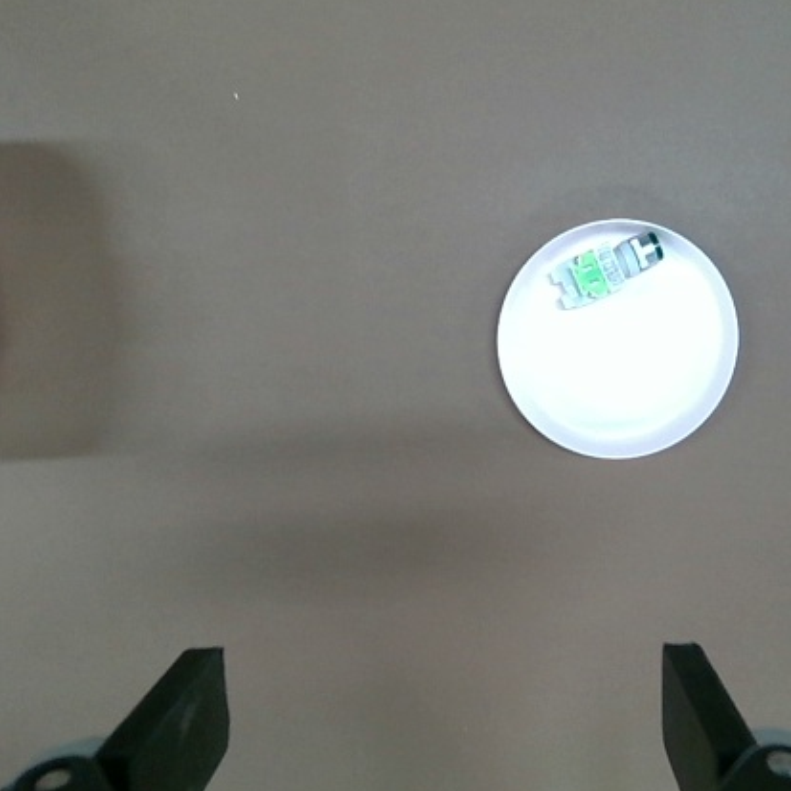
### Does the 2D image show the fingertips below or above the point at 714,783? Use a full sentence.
The fingertips appear above the point at 714,783 in the 2D image.

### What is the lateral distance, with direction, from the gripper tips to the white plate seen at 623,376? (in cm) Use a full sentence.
Measured sideways from the fingers, the position of the white plate seen at 623,376 is 11.8 centimetres right.

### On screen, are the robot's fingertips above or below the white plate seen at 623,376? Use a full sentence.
The robot's fingertips appear below the white plate seen at 623,376 in the image.

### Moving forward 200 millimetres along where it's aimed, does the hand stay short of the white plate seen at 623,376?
yes

